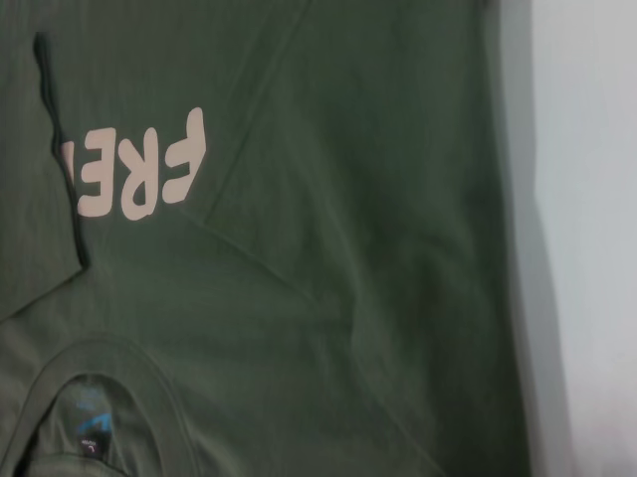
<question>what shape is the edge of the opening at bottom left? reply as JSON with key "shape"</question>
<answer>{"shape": "rounded"}</answer>
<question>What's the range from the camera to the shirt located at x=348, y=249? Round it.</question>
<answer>around 10 inches</answer>
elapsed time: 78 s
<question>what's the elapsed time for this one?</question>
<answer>78 s</answer>
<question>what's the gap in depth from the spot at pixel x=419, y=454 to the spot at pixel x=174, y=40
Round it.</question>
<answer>around 4 inches</answer>
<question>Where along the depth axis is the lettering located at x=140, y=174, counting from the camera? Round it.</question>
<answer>around 13 inches</answer>
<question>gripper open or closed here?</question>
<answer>can't tell, gripper not in view</answer>
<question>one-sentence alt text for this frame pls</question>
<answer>A dark green shirt with pale, upside-down lettering lies on a white surface, partly folded over at the left.</answer>
